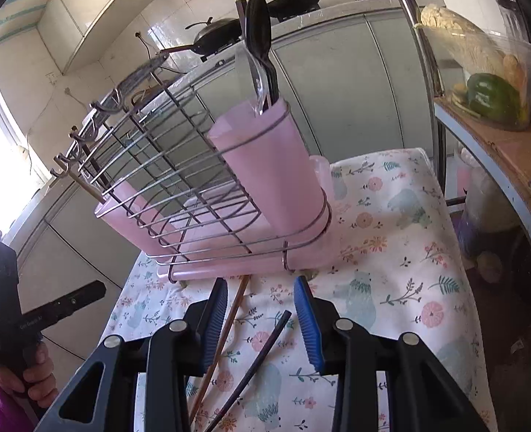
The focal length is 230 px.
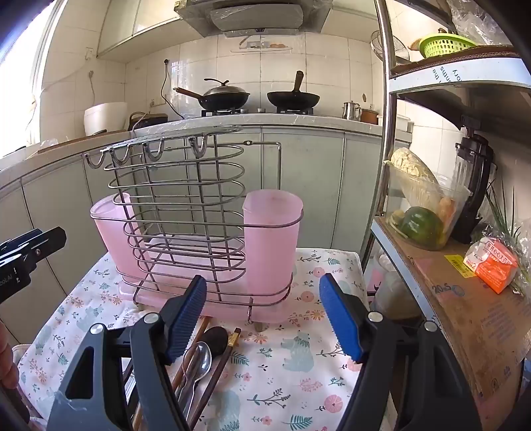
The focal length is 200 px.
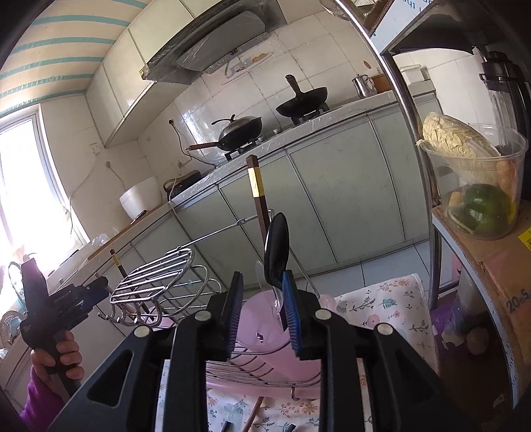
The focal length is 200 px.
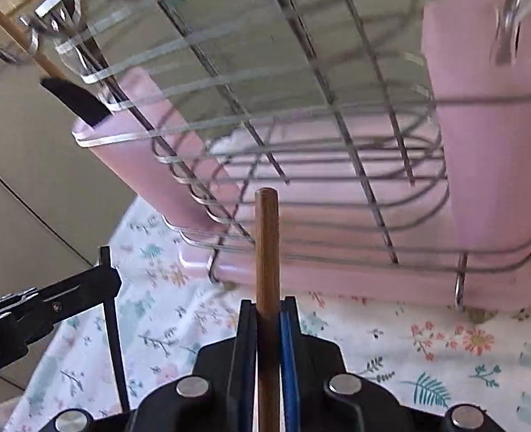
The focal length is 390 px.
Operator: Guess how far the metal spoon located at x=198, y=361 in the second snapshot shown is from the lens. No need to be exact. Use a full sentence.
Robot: Looking through the camera, the metal spoon located at x=198, y=361 in the second snapshot shown is about 19 cm away.
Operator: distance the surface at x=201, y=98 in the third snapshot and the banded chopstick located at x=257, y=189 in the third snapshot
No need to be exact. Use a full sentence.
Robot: As the crow flies, the surface at x=201, y=98 in the third snapshot to the banded chopstick located at x=257, y=189 in the third snapshot is 157 cm.
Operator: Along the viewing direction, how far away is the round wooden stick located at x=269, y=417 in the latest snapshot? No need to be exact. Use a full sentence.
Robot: The round wooden stick located at x=269, y=417 in the latest snapshot is at a depth of 11 cm.
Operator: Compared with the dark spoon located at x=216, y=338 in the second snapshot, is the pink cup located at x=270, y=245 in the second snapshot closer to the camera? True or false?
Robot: True.
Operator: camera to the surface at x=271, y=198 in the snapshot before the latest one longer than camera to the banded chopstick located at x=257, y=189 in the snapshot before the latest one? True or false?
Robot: True.
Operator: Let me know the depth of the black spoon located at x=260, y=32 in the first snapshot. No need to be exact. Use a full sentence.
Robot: The black spoon located at x=260, y=32 in the first snapshot appears at a camera distance of 11 cm.
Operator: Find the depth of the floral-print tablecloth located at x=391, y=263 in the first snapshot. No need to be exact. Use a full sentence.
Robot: Relative to the camera, the floral-print tablecloth located at x=391, y=263 in the first snapshot sits at a depth of 19 cm.
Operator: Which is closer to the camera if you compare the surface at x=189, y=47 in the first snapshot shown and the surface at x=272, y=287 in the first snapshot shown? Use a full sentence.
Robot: Between the surface at x=272, y=287 in the first snapshot shown and the surface at x=189, y=47 in the first snapshot shown, the nearer to the camera turns out to be the surface at x=272, y=287 in the first snapshot shown.
